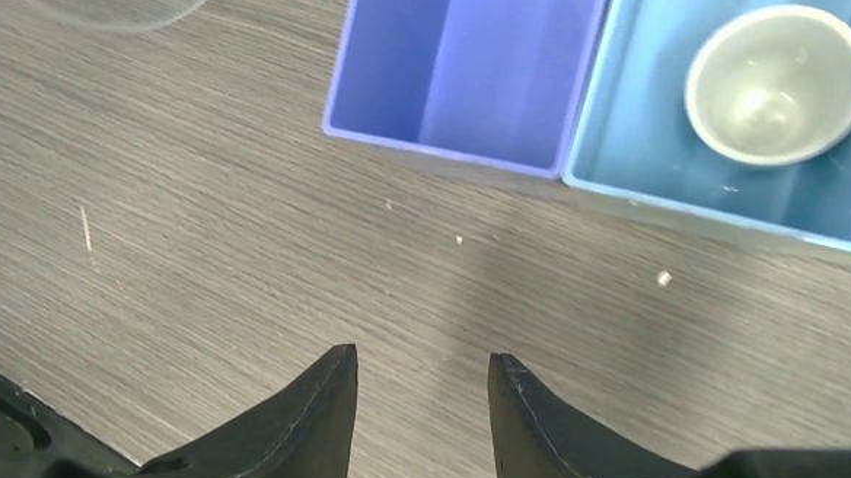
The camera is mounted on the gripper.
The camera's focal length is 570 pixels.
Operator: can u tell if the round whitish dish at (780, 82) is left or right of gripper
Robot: Right for the round whitish dish at (780, 82).
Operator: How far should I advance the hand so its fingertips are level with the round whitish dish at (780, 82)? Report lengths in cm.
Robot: Around 7.3 cm forward.
